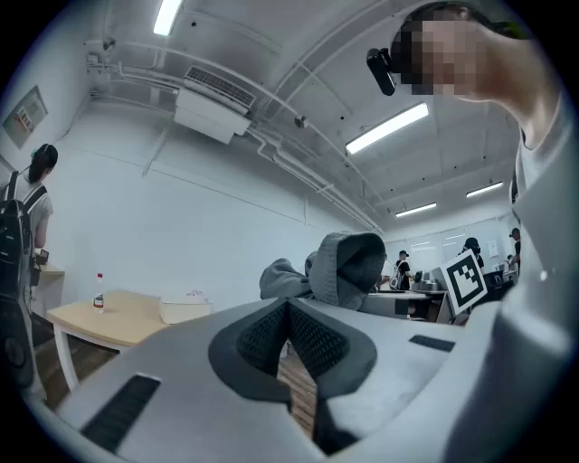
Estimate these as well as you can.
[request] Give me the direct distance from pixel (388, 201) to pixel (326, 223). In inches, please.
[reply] approx 109.4 inches
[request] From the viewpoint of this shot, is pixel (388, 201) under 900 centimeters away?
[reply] Yes.
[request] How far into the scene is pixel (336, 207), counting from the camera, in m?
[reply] Depth: 3.733 meters.
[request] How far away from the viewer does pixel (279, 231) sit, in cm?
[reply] The depth is 228.1 centimeters.
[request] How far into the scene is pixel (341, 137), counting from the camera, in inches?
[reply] Pixel (341, 137) sits about 93.8 inches away.
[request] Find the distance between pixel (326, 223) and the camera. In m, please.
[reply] 3.208 meters.
